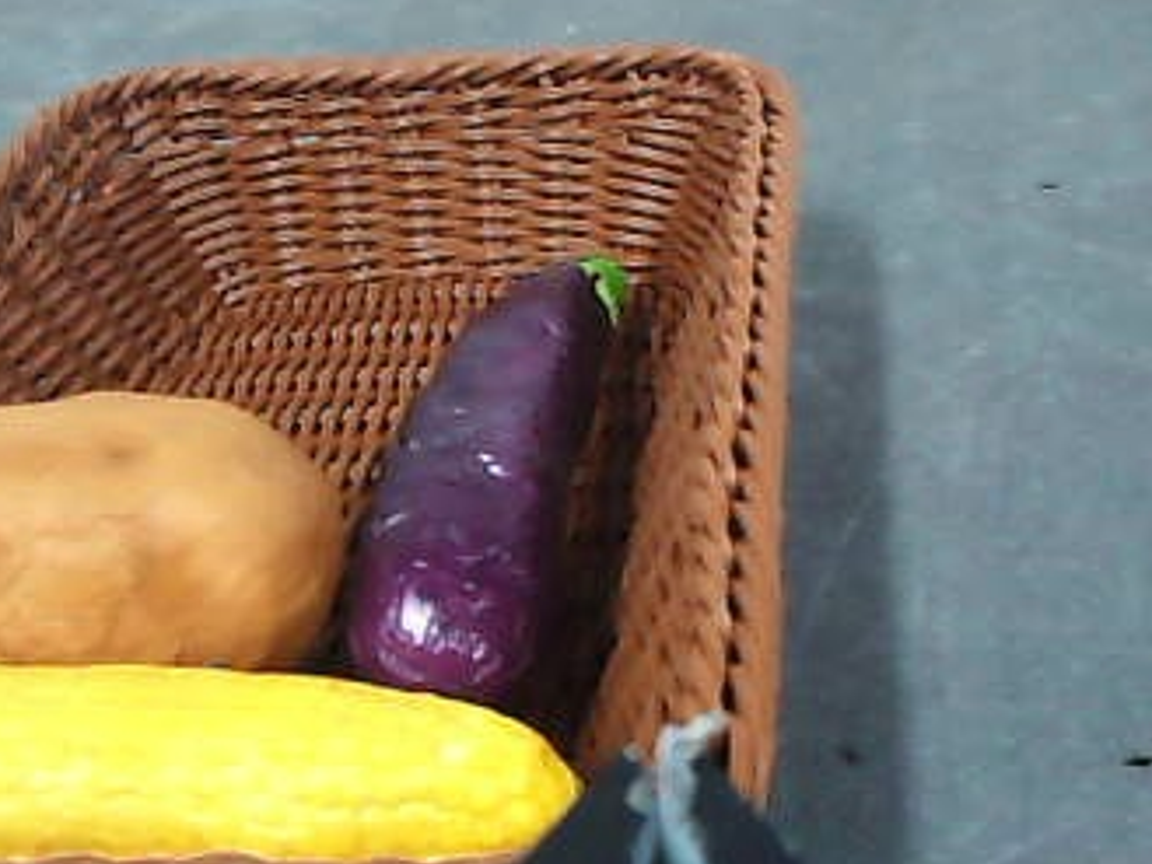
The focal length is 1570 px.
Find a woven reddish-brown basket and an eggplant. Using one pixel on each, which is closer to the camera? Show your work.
Woven reddish-brown basket: at (267, 239), depth ≈ 42.5 cm
Eggplant: at (453, 571), depth ≈ 26.1 cm
Depths: 26.1 < 42.5
Answer: eggplant
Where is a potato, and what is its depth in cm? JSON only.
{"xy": [96, 522], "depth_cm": 25.2}
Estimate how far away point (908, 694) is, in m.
0.304
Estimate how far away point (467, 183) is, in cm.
41.8
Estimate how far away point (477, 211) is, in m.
0.419
